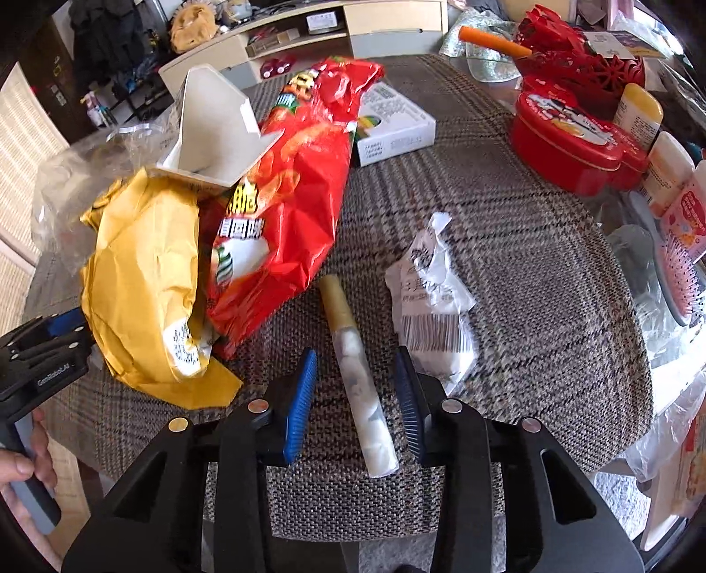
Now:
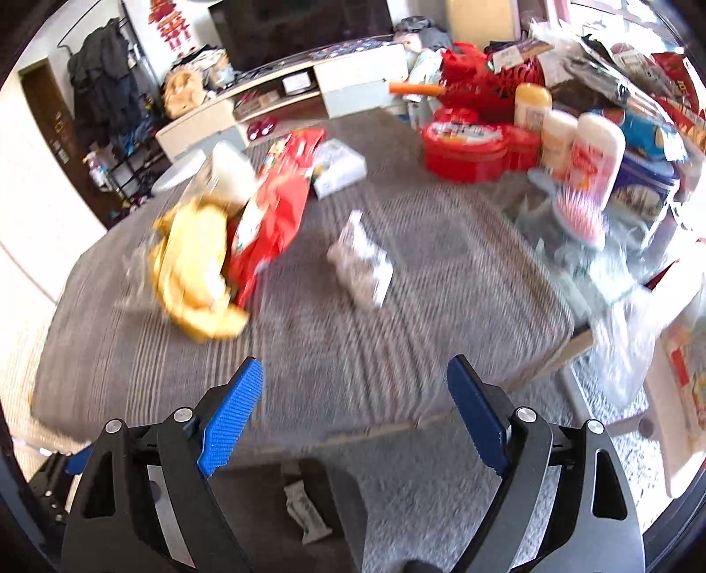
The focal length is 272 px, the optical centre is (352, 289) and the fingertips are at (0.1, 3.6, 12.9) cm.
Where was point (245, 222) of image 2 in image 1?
[234, 220]
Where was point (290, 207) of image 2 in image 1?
[321, 189]
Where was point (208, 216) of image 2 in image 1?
[164, 210]
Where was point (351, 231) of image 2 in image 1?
[427, 250]
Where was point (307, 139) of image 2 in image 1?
[352, 74]
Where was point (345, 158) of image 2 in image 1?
[403, 111]
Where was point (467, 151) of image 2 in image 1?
[580, 149]
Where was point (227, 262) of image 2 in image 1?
[203, 296]
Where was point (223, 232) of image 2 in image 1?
[193, 242]
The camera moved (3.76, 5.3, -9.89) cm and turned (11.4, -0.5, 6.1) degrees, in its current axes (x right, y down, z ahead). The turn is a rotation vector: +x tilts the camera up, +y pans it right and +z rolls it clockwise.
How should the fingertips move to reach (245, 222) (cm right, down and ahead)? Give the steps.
Same point in image 1: (234, 220)
Lens distortion: small
Corrected for the turn = (234, 220) rotated by (-11.4, 0.5, -6.1) degrees = (236, 288)
Shift in y = 288 − 222 = 66 px
Pixels from centre = 288 − 289 = -1 px
Depth = (focal length × move down − pixels from centre × move ahead) ÷ shift = (272 × 5.3 − (-1) × (-9.89)) ÷ 66 = (1441.6 − 9.89) ÷ 66 = 1431.71 ÷ 66 = 21.7 cm
Right of the camera ≈ -9.3 cm
Down from the camera ≈ -5.8 cm
From the fingertips = (right, down, depth) − fingertips = (-9.3, -5.8, 21.7) − (0.1, 3.6, 12.9) = (-9.4, -9.4, 8.8) cm
Would closing now pinch that exact spot? no
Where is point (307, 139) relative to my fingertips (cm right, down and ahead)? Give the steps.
Same point in image 1: (352, 74)
Lens distortion: too large to triangulate
Depth ≈ 25.5 cm
Right of the camera ≈ -4.8 cm
Down from the camera ≈ -16.0 cm
From the fingertips = (right, down, depth) − fingertips = (-4.8, -16.0, 25.5) − (0.1, 3.6, 12.9) = (-4.9, -19.6, 12.6) cm
Would closing now pinch that exact spot? no
